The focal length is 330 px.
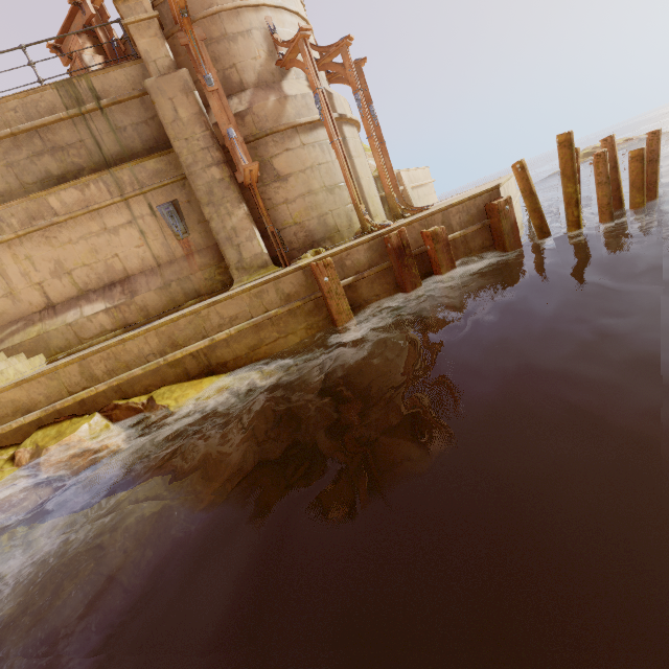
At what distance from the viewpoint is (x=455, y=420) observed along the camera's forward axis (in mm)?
4371

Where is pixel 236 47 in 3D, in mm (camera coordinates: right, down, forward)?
(-2484, -7291, 8500)

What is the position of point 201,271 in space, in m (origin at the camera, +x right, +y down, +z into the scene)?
(-3.52, -1.67, 8.84)

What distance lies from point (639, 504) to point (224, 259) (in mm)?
8927

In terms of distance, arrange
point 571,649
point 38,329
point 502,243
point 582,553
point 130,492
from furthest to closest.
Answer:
point 38,329 > point 502,243 > point 130,492 > point 582,553 > point 571,649

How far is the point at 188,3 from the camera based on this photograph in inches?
322

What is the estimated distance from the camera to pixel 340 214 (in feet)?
31.6

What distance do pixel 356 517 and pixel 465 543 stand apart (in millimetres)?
1114

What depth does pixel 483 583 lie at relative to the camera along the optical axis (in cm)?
250

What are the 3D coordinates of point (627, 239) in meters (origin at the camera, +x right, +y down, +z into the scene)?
(6.69, -2.16, 7.64)

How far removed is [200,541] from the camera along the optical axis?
3543mm

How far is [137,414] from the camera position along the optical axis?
21.8ft

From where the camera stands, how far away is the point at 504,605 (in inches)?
91.6

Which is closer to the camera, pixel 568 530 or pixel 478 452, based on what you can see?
pixel 568 530

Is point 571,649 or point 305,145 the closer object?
point 571,649

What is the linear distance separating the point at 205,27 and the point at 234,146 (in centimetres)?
320

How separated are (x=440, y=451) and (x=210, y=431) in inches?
177

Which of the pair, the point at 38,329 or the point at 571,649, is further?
the point at 38,329

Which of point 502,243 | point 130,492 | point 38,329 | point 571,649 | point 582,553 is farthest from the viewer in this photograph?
point 38,329

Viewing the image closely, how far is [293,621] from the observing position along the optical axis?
9.07 ft

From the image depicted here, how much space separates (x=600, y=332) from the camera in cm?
500

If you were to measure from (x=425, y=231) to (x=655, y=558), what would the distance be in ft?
20.5

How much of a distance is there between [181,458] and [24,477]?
2.65 metres
